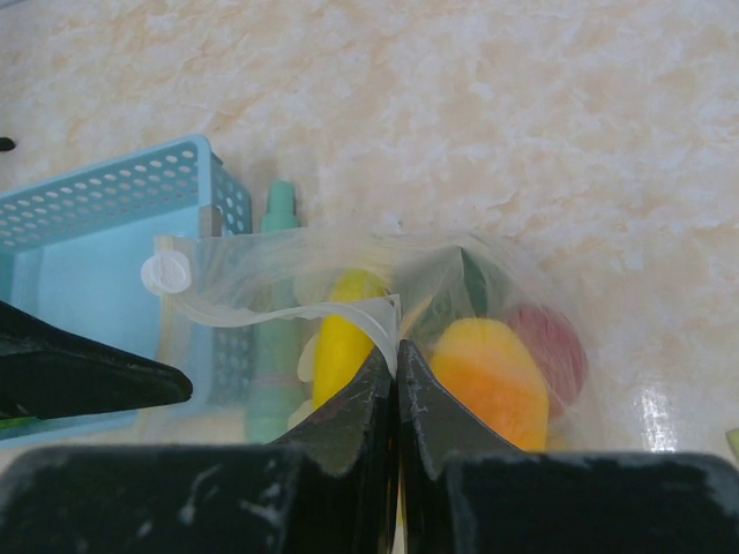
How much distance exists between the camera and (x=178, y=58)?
21.52 inches

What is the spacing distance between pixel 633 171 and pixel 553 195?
0.197ft

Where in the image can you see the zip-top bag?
(254, 277)

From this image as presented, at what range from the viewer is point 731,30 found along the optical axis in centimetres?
36.0

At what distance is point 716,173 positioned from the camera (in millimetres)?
335

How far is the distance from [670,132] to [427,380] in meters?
0.350

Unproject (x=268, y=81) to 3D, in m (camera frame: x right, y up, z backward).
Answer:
(-0.098, 0.191, -0.496)

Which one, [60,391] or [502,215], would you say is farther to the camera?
[502,215]

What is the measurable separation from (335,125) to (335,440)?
0.411m

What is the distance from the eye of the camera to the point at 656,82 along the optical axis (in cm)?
36.8

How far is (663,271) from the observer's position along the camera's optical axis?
32.9 cm

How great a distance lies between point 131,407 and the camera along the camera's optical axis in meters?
0.174

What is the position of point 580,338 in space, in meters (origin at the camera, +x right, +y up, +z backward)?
(0.147, -0.043, -0.336)

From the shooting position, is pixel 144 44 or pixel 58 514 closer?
pixel 58 514

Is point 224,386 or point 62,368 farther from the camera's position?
point 224,386

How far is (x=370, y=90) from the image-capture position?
453mm

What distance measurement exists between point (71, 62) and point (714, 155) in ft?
2.193

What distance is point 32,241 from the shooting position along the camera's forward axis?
0.506 metres
